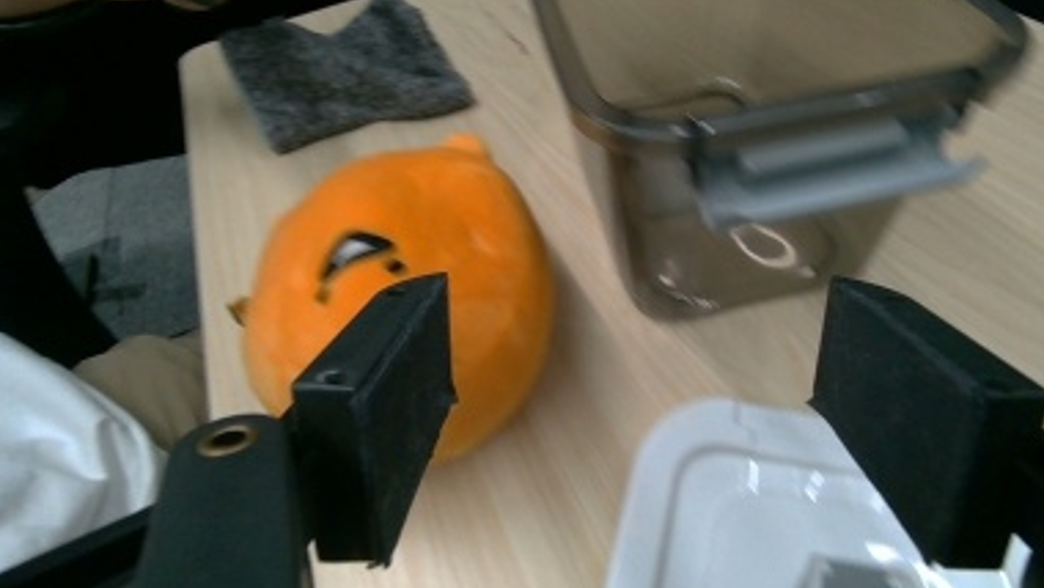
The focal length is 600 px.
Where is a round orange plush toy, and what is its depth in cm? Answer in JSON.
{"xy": [416, 212], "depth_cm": 21.6}
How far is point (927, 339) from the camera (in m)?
0.077
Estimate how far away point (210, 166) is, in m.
0.418
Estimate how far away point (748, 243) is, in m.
0.258
